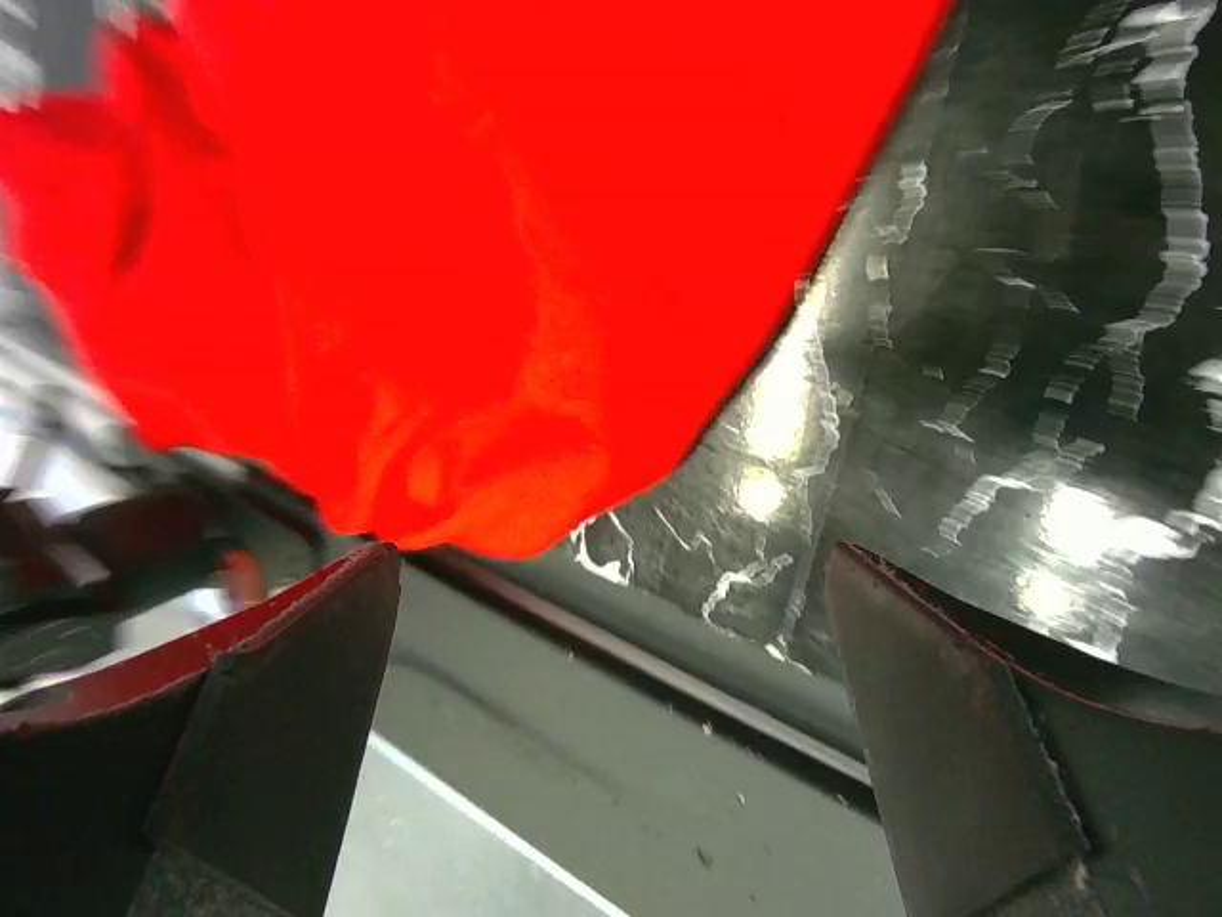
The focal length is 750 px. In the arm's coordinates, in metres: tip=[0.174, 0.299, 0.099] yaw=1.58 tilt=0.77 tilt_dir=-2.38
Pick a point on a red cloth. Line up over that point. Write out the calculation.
Red cloth: at (443, 258)
Where the gripper would land: (785, 446)
Offset right in the image ≈ -0.114 m
Offset up in the image ≈ 0.052 m
Image right, in the arm's axes = (cos(yaw), sin(yaw)) = (cos(1.58), sin(1.58)) = (-0.009, 1.000)
Image up, in the arm's axes = (-sin(yaw), cos(yaw)) = (-1.000, -0.009)
Move = offset right · image right + offset up · image up = -0.114 · (-0.009, 1.000) + 0.052 · (-1.000, -0.009) = (-0.051, -0.114) m
New position = tip + move = (0.174, 0.299) + (-0.051, -0.114) = (0.123, 0.185) m
Length of the move = √((-0.051)² + (-0.114)²) = 0.125 m
Lined up before moving (within 0.02 m)? 0.125 ≥ 0.02, so no
